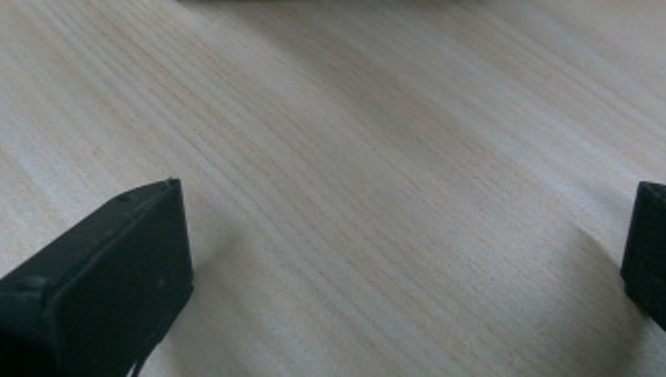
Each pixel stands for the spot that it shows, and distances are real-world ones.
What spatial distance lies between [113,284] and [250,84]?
0.233 ft

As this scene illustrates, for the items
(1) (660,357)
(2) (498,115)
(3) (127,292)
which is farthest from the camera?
(2) (498,115)

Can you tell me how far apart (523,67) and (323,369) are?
0.09 metres

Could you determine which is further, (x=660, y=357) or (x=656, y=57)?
(x=656, y=57)

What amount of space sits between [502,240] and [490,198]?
0.01 meters

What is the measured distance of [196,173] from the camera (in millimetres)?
111

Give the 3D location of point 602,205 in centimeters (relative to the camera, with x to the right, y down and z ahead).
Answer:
(6.4, 0.4, 10.2)

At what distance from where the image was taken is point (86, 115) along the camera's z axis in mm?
120

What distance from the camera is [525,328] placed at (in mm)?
92

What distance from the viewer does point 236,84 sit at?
121 millimetres

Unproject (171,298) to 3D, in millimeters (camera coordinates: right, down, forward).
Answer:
(-27, 19, 80)

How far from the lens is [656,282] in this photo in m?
0.08

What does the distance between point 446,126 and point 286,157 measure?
0.04m

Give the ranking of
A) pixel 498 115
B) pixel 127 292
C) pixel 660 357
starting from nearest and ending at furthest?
1. pixel 127 292
2. pixel 660 357
3. pixel 498 115

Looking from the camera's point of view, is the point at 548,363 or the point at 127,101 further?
the point at 127,101

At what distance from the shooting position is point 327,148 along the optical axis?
0.368 ft

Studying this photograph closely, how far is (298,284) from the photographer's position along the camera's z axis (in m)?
0.10

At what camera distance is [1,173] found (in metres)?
0.11

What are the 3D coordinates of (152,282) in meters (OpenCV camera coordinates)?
(-0.028, 0.015, 0.073)

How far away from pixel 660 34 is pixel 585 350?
0.09 m

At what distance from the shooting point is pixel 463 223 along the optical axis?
0.336ft

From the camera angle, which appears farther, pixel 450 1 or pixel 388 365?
pixel 450 1
